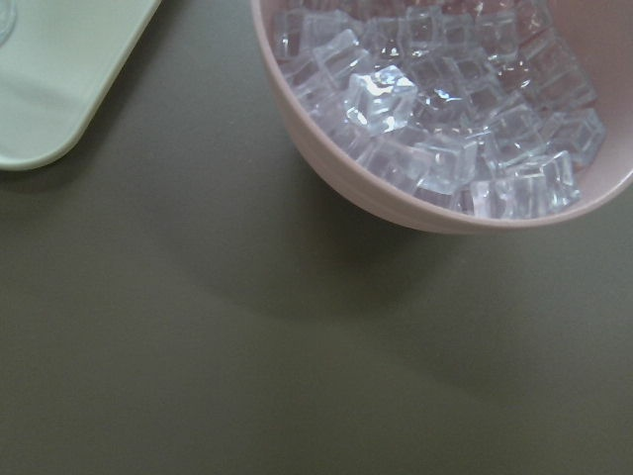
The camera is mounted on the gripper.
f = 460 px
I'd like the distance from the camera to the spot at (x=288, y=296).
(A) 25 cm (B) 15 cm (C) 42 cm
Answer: (A) 25 cm
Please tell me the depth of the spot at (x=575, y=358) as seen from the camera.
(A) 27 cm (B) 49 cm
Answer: (A) 27 cm
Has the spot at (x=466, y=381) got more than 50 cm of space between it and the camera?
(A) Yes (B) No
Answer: (B) No
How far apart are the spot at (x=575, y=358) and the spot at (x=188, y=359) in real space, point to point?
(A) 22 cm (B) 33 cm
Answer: (A) 22 cm
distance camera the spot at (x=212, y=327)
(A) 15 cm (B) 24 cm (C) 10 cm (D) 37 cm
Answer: (B) 24 cm
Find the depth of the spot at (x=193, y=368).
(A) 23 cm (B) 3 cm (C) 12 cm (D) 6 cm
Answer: (A) 23 cm
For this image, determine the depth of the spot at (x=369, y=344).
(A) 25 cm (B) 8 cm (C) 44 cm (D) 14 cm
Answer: (A) 25 cm
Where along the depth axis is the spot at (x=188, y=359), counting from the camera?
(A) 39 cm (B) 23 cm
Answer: (B) 23 cm
